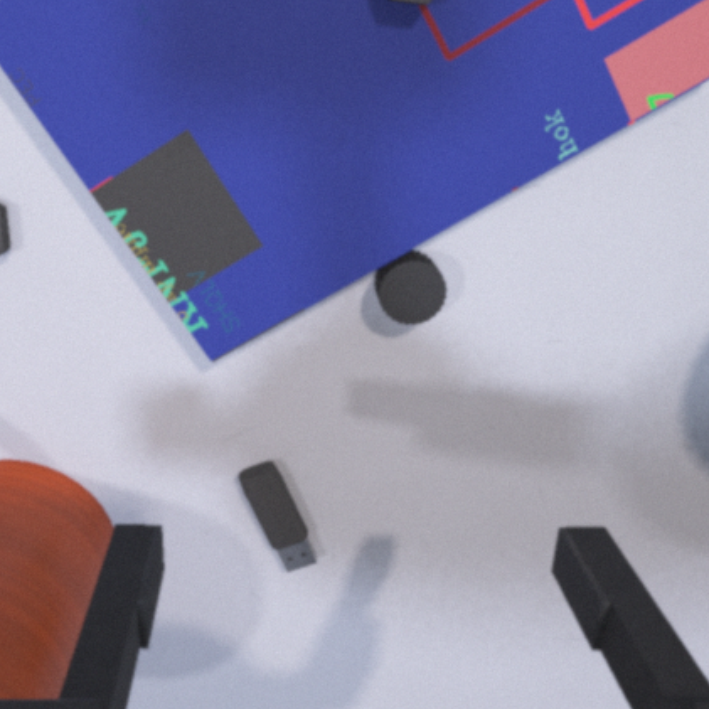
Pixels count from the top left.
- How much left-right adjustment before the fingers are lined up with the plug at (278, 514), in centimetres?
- 1.7 centimetres to the left
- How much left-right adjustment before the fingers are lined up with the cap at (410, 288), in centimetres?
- 2.3 centimetres to the right
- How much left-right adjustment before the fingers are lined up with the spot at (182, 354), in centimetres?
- 4.9 centimetres to the left
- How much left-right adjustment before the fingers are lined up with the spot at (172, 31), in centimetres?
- 4.6 centimetres to the left
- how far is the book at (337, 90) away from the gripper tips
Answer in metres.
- about 0.119 metres
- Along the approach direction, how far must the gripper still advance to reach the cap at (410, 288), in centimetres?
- about 7.8 centimetres
